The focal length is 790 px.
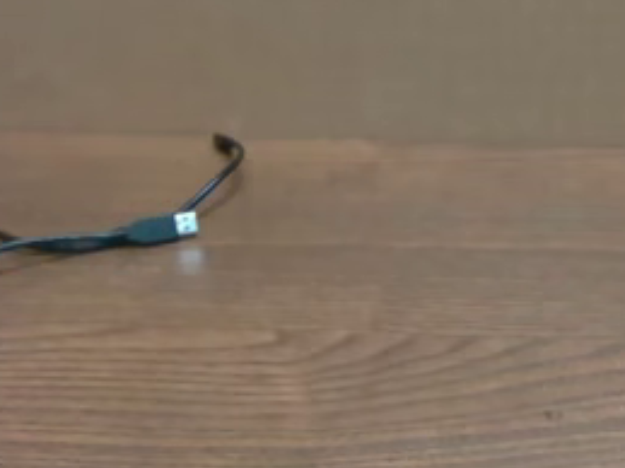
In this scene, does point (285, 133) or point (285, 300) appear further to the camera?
point (285, 133)

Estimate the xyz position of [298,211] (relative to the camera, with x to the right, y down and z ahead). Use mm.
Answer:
(-7, -15, 527)

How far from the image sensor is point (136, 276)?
0.47 m

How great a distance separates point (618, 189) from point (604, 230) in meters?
0.07

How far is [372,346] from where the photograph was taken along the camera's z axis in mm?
395

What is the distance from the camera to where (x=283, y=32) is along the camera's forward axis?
600 millimetres

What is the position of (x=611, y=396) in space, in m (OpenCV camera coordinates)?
(0.139, 0.076, 0.346)

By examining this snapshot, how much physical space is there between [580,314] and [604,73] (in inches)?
9.79

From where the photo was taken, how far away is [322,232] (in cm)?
49.9

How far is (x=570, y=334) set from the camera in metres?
0.39

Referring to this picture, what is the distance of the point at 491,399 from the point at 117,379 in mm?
174

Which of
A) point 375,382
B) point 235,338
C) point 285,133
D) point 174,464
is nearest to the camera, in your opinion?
point 174,464

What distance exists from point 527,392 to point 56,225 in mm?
319

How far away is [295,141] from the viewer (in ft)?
2.07

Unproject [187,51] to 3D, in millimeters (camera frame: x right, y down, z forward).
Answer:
(-90, -136, 621)

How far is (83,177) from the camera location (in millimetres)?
589

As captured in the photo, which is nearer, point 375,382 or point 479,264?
point 375,382

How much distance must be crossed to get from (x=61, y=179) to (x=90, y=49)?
111 mm

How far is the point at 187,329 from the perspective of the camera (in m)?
0.42

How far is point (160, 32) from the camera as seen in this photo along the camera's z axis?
61.7 cm

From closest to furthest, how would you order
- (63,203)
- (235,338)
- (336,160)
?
(235,338)
(63,203)
(336,160)

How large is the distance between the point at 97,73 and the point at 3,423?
0.34m

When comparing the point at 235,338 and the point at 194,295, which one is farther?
the point at 194,295
